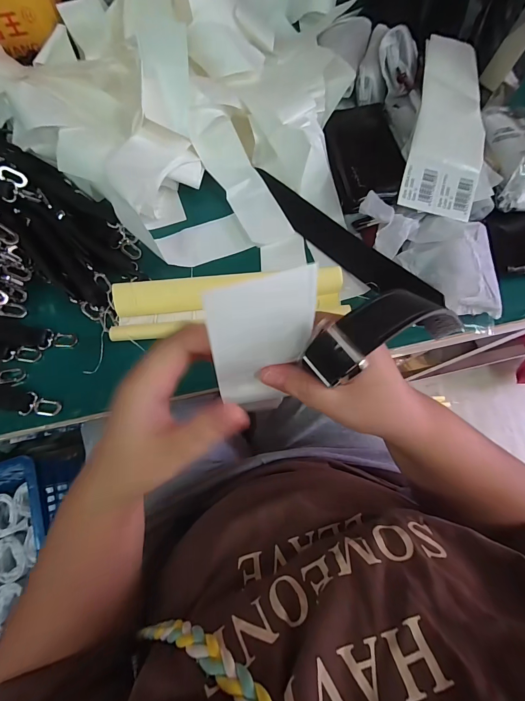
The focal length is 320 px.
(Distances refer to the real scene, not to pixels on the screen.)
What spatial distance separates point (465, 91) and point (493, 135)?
7.5 cm

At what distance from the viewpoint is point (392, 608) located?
0.19 m

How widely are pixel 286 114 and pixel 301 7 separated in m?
0.34

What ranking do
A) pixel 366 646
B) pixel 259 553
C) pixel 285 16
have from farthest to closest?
pixel 285 16
pixel 259 553
pixel 366 646

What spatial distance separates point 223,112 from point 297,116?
9.4cm

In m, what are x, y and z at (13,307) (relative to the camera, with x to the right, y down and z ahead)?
(-0.302, -0.054, 0.373)

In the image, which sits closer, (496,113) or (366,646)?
(366,646)

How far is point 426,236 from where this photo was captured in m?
0.41

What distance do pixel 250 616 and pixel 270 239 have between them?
39.2 centimetres

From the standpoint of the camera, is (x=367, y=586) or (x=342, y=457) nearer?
(x=367, y=586)

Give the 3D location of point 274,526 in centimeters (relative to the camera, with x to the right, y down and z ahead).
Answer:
(0.9, 14.6, 27.7)

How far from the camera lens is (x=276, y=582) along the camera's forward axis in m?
0.22

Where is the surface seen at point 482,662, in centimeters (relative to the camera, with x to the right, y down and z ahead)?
(10.5, 14.9, 16.7)

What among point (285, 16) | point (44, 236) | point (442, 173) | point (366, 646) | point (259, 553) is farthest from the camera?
point (285, 16)

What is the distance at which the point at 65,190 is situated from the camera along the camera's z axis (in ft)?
1.35

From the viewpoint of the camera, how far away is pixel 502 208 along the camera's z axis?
1.411ft

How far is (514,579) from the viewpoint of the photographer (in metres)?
0.20

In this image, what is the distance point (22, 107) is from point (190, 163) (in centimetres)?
20.1

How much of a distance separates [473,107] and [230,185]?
347 millimetres

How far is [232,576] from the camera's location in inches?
9.91

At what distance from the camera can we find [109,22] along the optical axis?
0.44 m

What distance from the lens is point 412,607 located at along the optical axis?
0.19m

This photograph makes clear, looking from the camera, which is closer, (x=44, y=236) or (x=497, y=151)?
(x=44, y=236)
